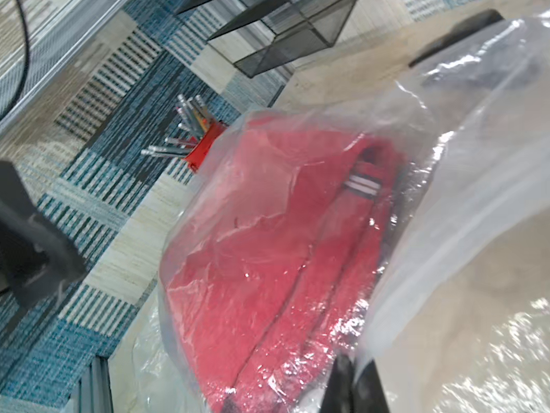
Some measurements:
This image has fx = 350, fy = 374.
Along the viewing direction, how far away is the point at [83, 246], in cm? Roughly is fine. Number only.
82

please estimate depth for the point at [250, 0]
Report lengths in cm. Roughly is fine. Number only.
75

If I'm looking through this camera, how far away is the point at [95, 280], in cm? Roughly is fine. Number only.
84

Estimate depth: the point at [43, 405]. Report lengths in cm. Roughly is fine. Number only.
83

Is the point at [324, 91] out past 160 centimetres from the camera?
no

Estimate depth: the point at [8, 130]. Report lengths in cm. Roughly is fine. Number only.
73

the depth at the point at [95, 186], in cm? Roughly is fine. Number only.
82

